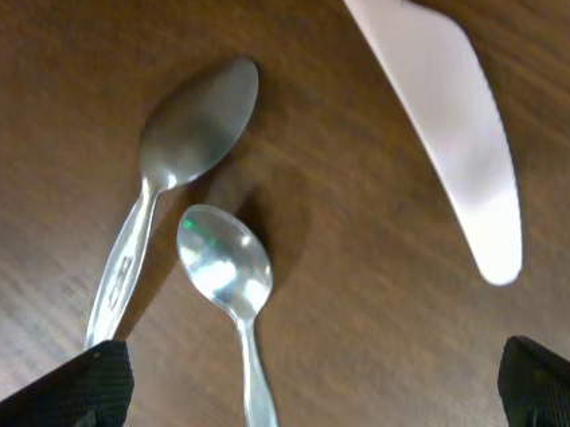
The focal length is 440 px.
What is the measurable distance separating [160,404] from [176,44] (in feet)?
0.40

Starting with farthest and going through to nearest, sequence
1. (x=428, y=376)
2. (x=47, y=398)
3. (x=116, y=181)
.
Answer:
(x=116, y=181) > (x=428, y=376) > (x=47, y=398)

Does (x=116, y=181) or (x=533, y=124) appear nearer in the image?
(x=533, y=124)

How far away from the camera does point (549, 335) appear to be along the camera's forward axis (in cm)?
11.7

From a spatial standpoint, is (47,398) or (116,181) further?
(116,181)

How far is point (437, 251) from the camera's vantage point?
12.3 centimetres

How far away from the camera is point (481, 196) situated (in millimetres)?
117

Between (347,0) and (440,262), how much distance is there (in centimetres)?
7.8

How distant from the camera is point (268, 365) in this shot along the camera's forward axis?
5.67 inches

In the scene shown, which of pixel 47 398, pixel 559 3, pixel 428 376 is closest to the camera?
pixel 47 398

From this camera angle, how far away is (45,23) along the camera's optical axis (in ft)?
0.49

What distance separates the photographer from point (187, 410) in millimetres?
155

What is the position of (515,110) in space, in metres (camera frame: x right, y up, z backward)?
(0.062, 0.028, -0.111)

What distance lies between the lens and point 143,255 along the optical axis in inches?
5.92

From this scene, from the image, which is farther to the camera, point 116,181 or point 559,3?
point 116,181

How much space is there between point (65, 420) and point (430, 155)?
0.10 metres

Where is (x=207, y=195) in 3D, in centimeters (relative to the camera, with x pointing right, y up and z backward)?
(-2.4, 0.6, -14.1)

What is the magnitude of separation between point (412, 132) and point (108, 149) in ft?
0.32

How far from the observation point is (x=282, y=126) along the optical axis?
13.0cm

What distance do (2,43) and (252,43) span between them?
9.0 cm

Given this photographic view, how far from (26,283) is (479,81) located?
0.17 meters

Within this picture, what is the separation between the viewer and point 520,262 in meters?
0.12

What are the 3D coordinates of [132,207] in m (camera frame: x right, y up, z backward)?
(-0.050, 0.002, -0.149)
